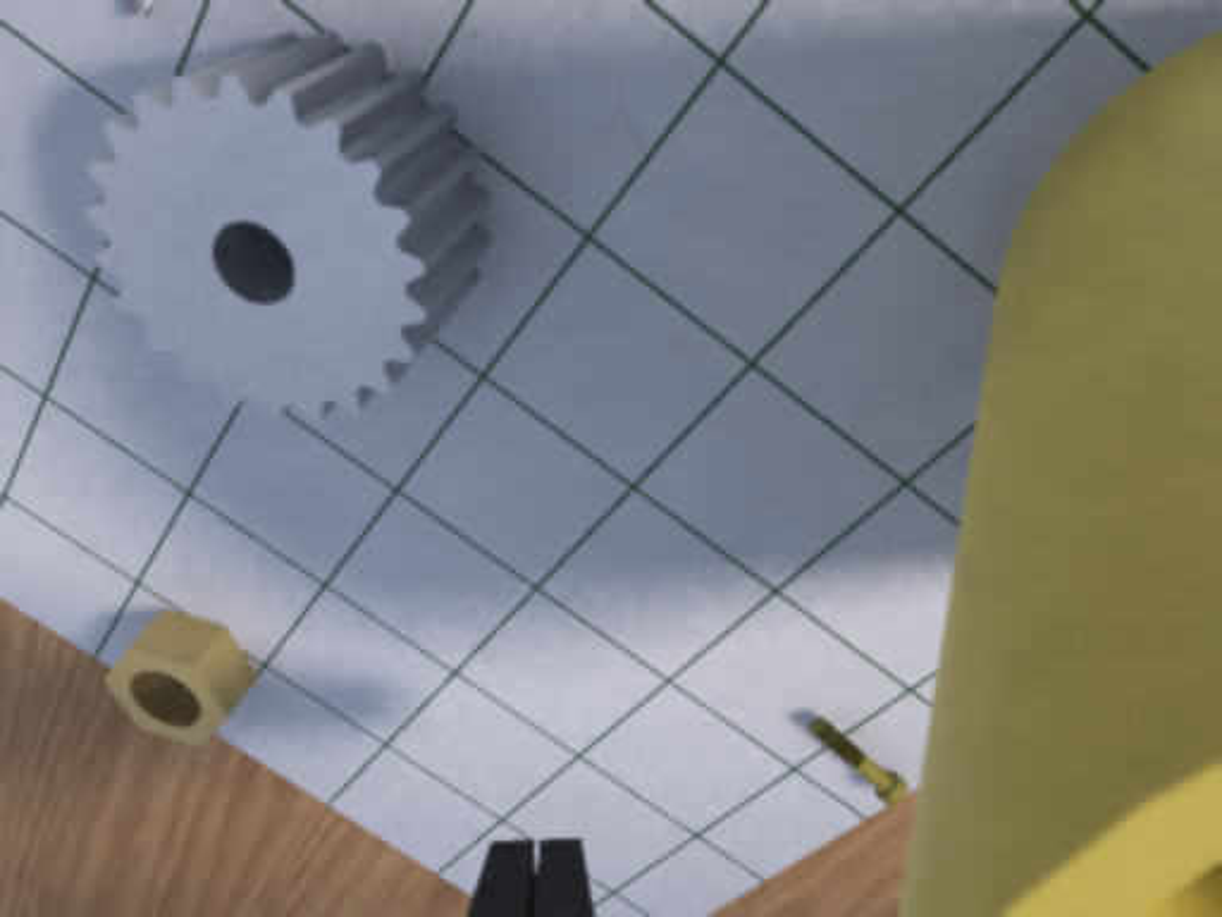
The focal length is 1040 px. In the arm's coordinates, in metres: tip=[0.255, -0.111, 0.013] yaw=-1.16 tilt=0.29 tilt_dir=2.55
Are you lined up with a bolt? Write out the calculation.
Bolt: at (860, 762)
Going straight down, the gripper lands at: (594, 689)
Error right in the picture ~ 0.041 m
Error up in the picture ~ -0.004 m
Picture right, in the arm's axes = (cos(yaw), sin(yaw)) = (cos(-1.16), sin(-1.16)) = (0.399, -0.917)
Picture up, in the arm's axes = (-sin(yaw), cos(yaw)) = (0.917, 0.399)
Move = error right * picture right + error up * picture up = 0.041 * (0.399, -0.917) + (-0.004) * (0.917, 0.399) = (0.013, -0.039) m
Target = tip + move = (0.255, -0.111) + (0.013, -0.039) = (0.268, -0.150) m
Distance to move = sqrt(0.013**2 + (-0.039)**2) = 0.041 m
Lined up (within 0.02 m)? 0.041 >= 0.02, so no
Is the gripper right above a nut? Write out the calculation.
Nut: at (194, 662)
Going straight down, the gripper lands at: (594, 689)
Error right in the picture ~ -0.062 m
Error up in the picture ~ 0.002 m
Picture right, in the arm's axes = (cos(yaw), sin(yaw)) = (cos(-1.16), sin(-1.16)) = (0.399, -0.917)
Picture up, in the arm's axes = (-sin(yaw), cos(yaw)) = (0.917, 0.399)
Move = error right * picture right + error up * picture up = -0.062 * (0.399, -0.917) + 0.002 * (0.917, 0.399) = (-0.023, 0.058) m
Target = tip + move = (0.255, -0.111) + (-0.023, 0.058) = (0.232, -0.053) m
Distance to move = sqrt((-0.023)**2 + 0.058**2) = 0.062 m
Lined up (within 0.02 m)? 0.062 >= 0.02, so no
